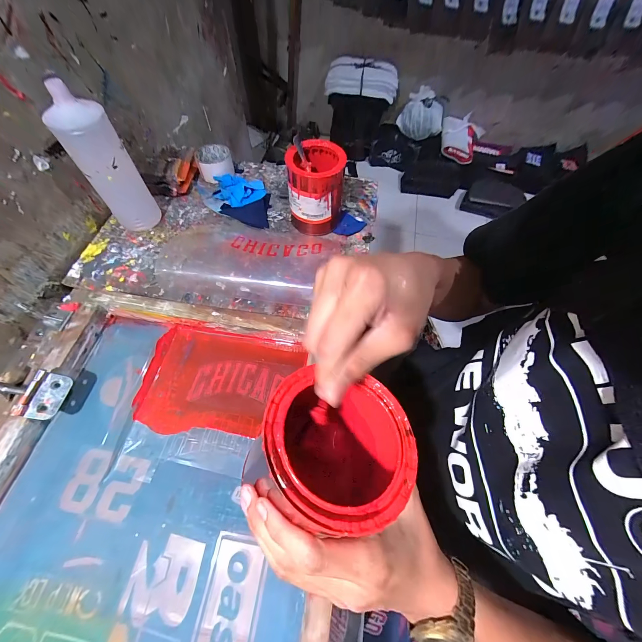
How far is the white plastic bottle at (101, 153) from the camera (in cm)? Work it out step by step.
Opposite edges: (44, 78), (156, 224)
Actual size: about 33.1 cm
Size in pixels = sqrt((156 - 44)^2 + (224 - 78)^2) = 184 px
Focal length: about 270 px
Distance from the camera = focal length * actual size / size in pixels = 270 * 33.1 / 184 = 48.6 cm
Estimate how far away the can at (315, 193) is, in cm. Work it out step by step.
Opposite edges: (314, 138), (321, 235)
Actual size: about 19.4 cm
Size in pixels = sqrt((321 - 314)^2 + (235 - 138)^2) = 97 px
Distance from the camera = focal length * actual size / size in pixels = 270 * 19.4 / 97 = 54.0 cm
